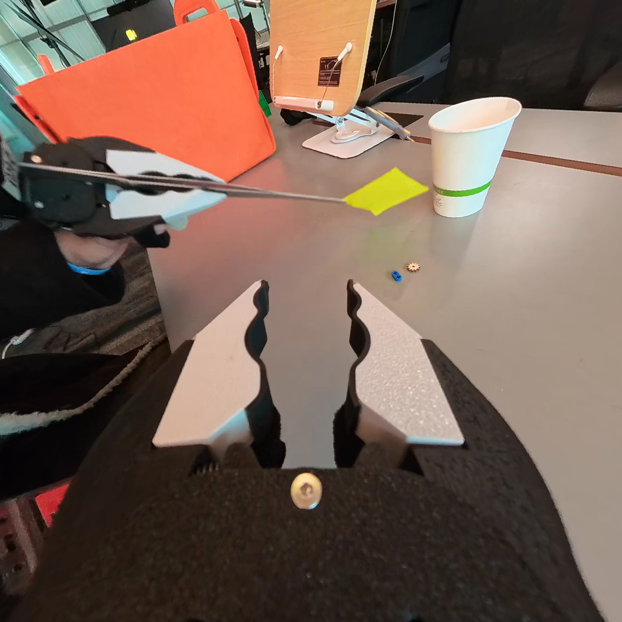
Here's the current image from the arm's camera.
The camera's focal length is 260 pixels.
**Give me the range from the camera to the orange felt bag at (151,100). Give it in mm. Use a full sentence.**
The depth of the orange felt bag at (151,100) is 496 mm.

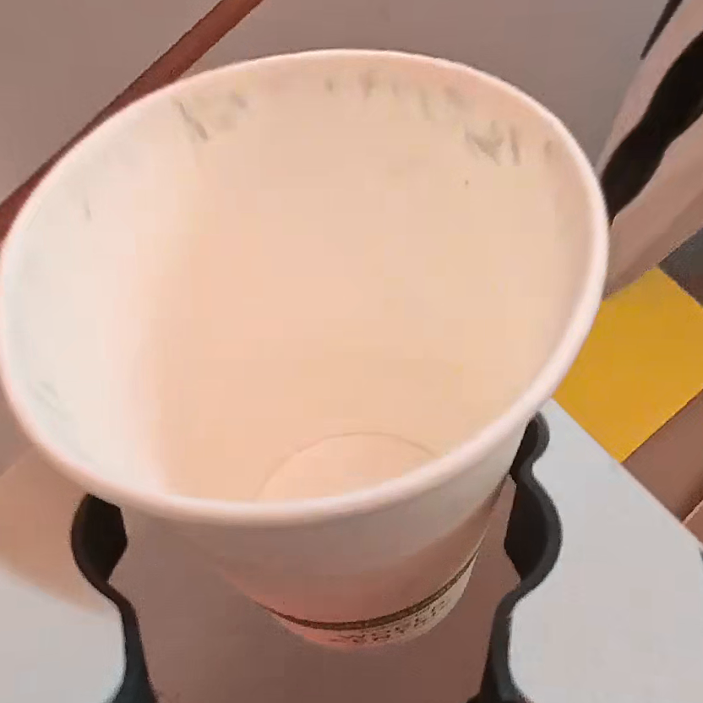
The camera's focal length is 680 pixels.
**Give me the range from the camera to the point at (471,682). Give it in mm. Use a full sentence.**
The depth of the point at (471,682) is 232 mm.

